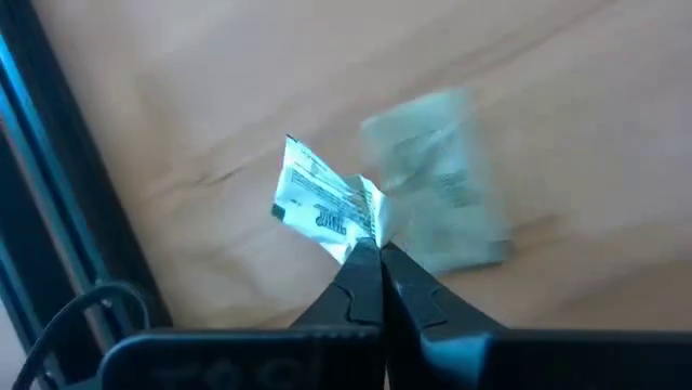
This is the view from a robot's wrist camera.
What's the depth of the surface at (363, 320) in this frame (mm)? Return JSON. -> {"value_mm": 61}
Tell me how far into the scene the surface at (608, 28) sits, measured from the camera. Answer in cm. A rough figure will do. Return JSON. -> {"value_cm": 10}
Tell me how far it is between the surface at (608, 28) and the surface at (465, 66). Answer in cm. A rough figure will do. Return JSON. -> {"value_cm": 4}
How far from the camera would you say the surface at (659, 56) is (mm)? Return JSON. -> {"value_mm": 102}
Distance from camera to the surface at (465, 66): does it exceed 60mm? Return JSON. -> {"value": true}
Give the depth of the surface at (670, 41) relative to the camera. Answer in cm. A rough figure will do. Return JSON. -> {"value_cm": 10}
